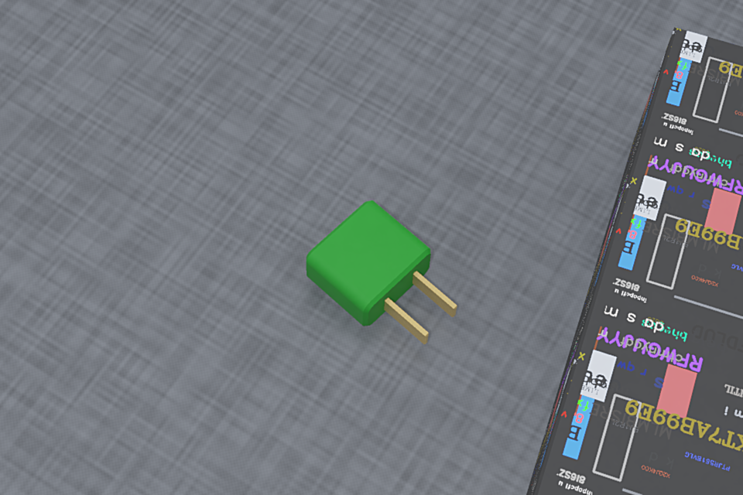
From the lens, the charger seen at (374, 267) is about 40.0cm away.
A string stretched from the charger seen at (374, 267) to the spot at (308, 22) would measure 10.8cm.
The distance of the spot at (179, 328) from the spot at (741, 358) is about 16.8cm.
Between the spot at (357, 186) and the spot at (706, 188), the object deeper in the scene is the spot at (357, 186).
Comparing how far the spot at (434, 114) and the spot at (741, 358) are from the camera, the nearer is the spot at (741, 358).
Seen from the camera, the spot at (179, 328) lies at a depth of 40.6cm.
